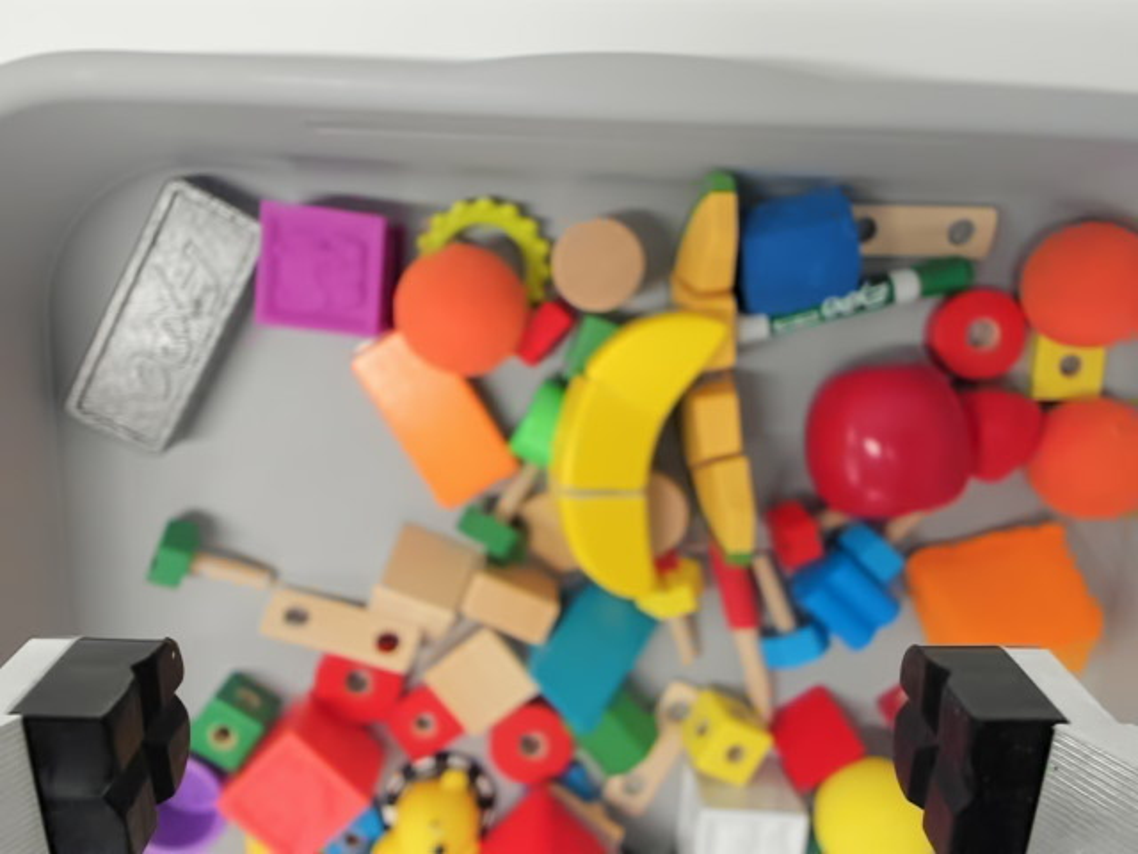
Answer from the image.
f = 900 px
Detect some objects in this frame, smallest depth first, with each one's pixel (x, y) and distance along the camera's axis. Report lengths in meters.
1. orange ball: [463, 308], 0.397 m
2. purple block: [322, 269], 0.406 m
3. blue block: [799, 253], 0.412 m
4. red toy apple: [895, 440], 0.414 m
5. silver metal bar: [173, 308], 0.429 m
6. yellow gear ring: [443, 228], 0.437 m
7. orange ball: [1080, 287], 0.441 m
8. orange block: [441, 424], 0.453 m
9. blue block: [849, 580], 0.456 m
10. orange ball: [1085, 463], 0.457 m
11. green marker: [943, 276], 0.457 m
12. blue block: [870, 550], 0.460 m
13. blue block: [600, 637], 0.463 m
14. blue block: [806, 644], 0.469 m
15. orange block: [1026, 586], 0.478 m
16. purple block: [191, 821], 0.482 m
17. blue block: [577, 780], 0.504 m

